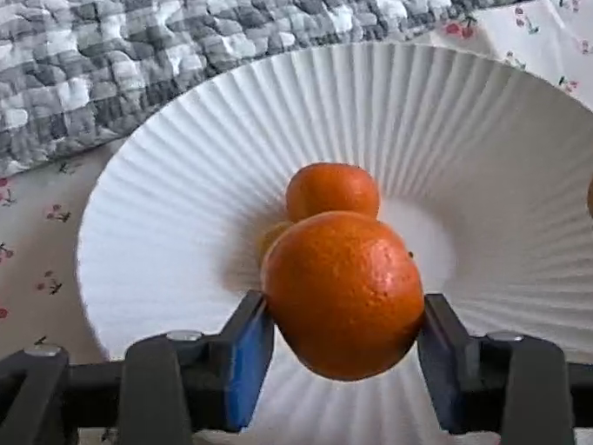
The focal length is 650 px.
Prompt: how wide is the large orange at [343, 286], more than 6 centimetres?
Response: No

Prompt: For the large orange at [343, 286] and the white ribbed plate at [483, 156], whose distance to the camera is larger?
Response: The white ribbed plate

